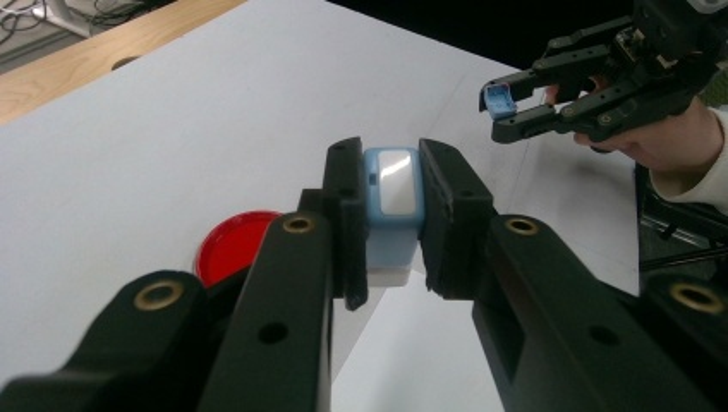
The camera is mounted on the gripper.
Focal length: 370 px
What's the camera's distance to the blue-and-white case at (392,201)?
102 millimetres
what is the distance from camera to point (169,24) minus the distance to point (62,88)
91 millimetres
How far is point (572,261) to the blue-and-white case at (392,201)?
47 millimetres
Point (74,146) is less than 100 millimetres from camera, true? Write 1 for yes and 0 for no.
0
